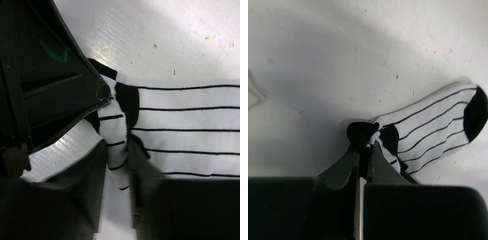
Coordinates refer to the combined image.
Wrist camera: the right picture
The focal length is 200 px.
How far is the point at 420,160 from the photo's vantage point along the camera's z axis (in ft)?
0.674

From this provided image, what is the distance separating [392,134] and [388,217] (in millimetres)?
138

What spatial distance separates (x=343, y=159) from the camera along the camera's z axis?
4.03 inches

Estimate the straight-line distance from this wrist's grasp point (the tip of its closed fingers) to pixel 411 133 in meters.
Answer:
0.053

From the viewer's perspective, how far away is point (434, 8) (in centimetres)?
14.6

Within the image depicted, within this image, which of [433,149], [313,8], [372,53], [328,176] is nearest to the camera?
[328,176]

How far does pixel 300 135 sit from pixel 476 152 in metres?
0.274

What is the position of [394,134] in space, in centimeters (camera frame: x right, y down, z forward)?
(2.3, 1.2, 16.8)

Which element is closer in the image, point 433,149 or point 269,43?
point 269,43

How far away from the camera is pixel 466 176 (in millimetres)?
310

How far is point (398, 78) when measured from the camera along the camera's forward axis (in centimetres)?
15.4

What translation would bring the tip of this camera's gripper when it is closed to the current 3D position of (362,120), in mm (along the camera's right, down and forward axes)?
(-4, -18, 1)

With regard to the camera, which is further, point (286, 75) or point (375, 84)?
point (375, 84)

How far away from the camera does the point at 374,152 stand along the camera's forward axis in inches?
4.51

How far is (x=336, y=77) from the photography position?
0.126 meters

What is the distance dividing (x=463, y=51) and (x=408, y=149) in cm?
10.8

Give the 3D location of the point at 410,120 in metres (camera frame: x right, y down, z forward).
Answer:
(0.039, 0.000, 0.176)

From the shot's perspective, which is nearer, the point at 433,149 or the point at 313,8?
the point at 313,8

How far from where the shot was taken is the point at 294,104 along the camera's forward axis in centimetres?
11.8

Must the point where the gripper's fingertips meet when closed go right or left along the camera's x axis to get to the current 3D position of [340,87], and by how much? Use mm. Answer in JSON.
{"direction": "left", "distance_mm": 18}

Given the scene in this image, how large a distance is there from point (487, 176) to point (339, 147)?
352 millimetres

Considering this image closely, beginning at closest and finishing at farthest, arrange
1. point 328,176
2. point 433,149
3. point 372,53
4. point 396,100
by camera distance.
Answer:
point 328,176
point 372,53
point 396,100
point 433,149

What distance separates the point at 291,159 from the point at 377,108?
2.81 inches

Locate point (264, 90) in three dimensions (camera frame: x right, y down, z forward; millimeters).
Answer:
(-55, -16, 107)

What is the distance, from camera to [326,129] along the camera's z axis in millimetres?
136

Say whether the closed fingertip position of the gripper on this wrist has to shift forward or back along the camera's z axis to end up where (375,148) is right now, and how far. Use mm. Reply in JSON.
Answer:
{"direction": "back", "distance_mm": 27}

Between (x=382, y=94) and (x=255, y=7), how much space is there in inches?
3.65
